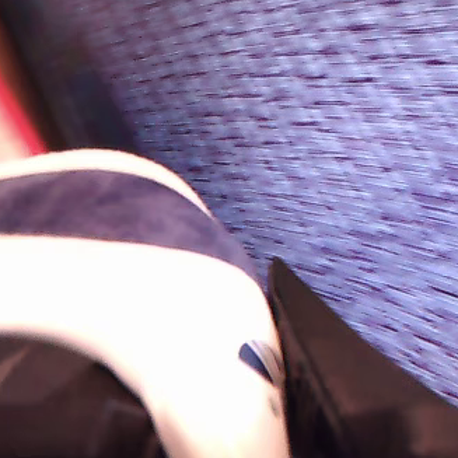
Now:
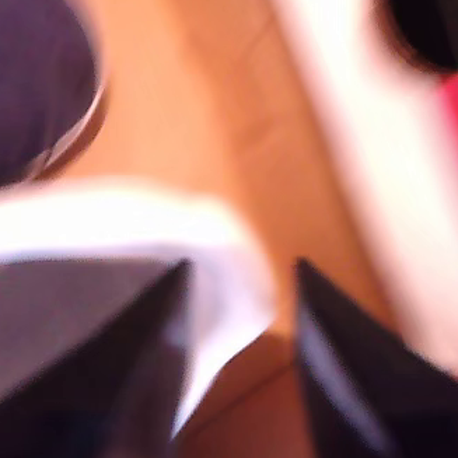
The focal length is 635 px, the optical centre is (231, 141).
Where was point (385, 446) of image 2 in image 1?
on the gripper
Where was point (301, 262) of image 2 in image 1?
on the gripper
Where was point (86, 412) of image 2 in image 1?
on the gripper
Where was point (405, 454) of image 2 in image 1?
on the gripper
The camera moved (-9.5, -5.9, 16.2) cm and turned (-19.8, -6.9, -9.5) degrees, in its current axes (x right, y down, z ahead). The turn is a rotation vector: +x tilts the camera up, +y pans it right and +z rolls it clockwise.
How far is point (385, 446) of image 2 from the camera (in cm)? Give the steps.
Same point in image 1: it moves with the camera, so can't triangulate
Estimated depth: about 7.7 cm
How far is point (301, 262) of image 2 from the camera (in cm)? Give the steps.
Same point in image 1: it moves with the camera, so can't triangulate
Estimated depth: about 13.0 cm
